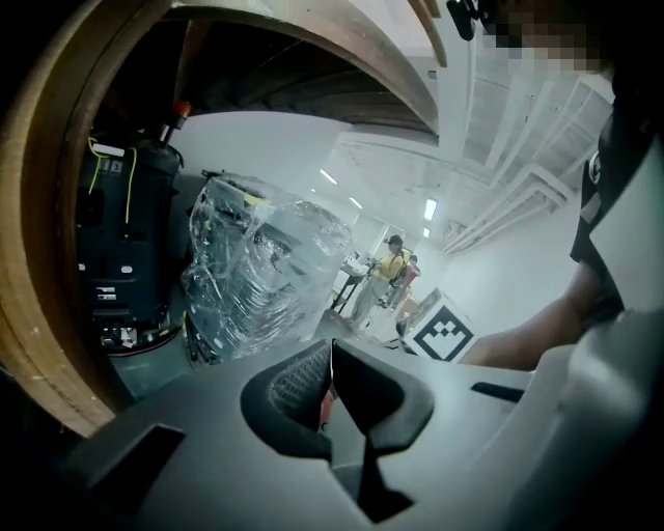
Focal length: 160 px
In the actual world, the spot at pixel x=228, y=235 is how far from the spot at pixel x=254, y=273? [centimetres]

They're about 14.8 cm apart.

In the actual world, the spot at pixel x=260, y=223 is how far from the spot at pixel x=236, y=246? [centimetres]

They're about 11.8 cm apart.

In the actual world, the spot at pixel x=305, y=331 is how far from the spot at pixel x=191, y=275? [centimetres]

They're about 65.1 cm apart.

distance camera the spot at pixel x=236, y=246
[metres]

I'd say 0.425 m.

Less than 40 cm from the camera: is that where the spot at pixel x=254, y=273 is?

No.

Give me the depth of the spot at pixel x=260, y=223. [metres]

0.388 m or so.

